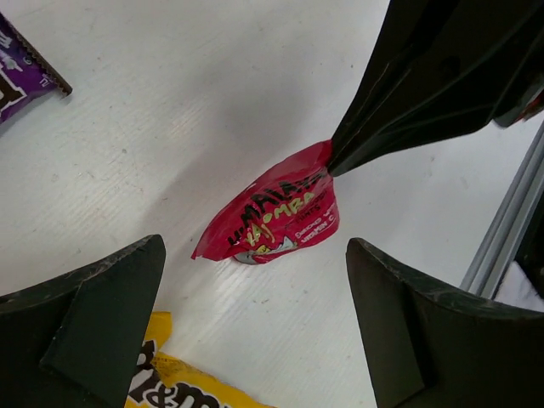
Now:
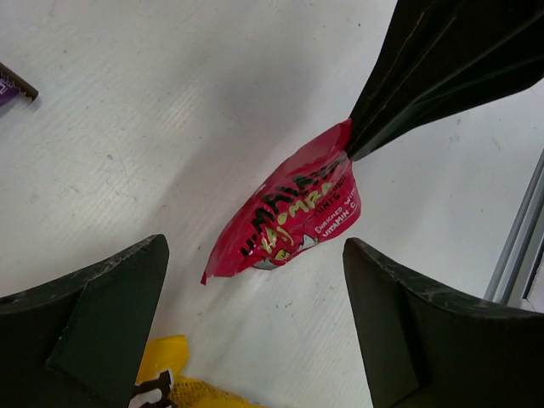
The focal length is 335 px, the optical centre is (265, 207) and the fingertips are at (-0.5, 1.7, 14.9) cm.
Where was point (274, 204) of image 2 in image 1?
[262, 204]
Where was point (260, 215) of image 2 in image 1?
[248, 211]
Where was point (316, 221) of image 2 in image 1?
[297, 227]
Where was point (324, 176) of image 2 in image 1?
[306, 186]
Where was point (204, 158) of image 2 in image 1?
[205, 162]
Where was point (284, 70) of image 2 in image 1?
[282, 97]
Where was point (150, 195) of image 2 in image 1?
[155, 189]
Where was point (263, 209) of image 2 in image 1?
[251, 206]
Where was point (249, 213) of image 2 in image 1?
[239, 208]
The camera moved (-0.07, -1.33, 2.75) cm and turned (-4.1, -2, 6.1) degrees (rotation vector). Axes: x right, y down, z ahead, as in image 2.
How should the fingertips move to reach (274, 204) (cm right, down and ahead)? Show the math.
Same point in image 1: (262, 204)
Lens distortion: small
With the camera's turn undone = (262, 204) rotated by (4.1, 2, -6.1) degrees = (272, 180)
Disparity in y = 180 - 204 = -24 px
Pixels from centre = 180 - 207 = -27 px
Depth = (focal length * move down - pixels from centre * move ahead) / disparity = (335 * (-1.33) - (-27) * 2.75) / (-24) = (-445.55 - (-74.25)) / (-24) = -371.3 / (-24) = 15.5 cm
Right of the camera = (x - centre x) * depth / focal length = (274 - 265) * 15.5 / 335 = 0.4 cm
Down from the camera = (y - centre y) * depth / focal length = (204 - 207) * 15.5 / 335 = -0.1 cm
Offset = (right, down, depth) - fingertips = (0.4, -0.1, 15.5) - (-0.5, 1.7, 14.9) = (0.9, -1.8, 0.6) cm
If I closed now, would that point be between the fingertips? no
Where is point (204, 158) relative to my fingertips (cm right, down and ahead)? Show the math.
Same point in image 1: (205, 162)
Lens distortion: small
With the camera's turn undone = (205, 162) rotated by (4.1, 2, -6.1) degrees = (211, 144)
Disparity in y = 144 - 158 = -14 px
Pixels from centre = 144 - 207 = -63 px
Depth = (focal length * move down - pixels from centre * move ahead) / disparity = (335 * (-1.33) - (-63) * 2.75) / (-14) = (-445.55 - (-173.25)) / (-14) = -272.3 / (-14) = 19.4 cm
Right of the camera = (x - centre x) * depth / focal length = (204 - 265) * 19.4 / 335 = -3.5 cm
Down from the camera = (y - centre y) * depth / focal length = (158 - 207) * 19.4 / 335 = -2.8 cm
Offset = (right, down, depth) - fingertips = (-3.5, -2.8, 19.4) - (-0.5, 1.7, 14.9) = (-3.0, -4.5, 4.5) cm
If I closed now, would that point be between the fingertips? no
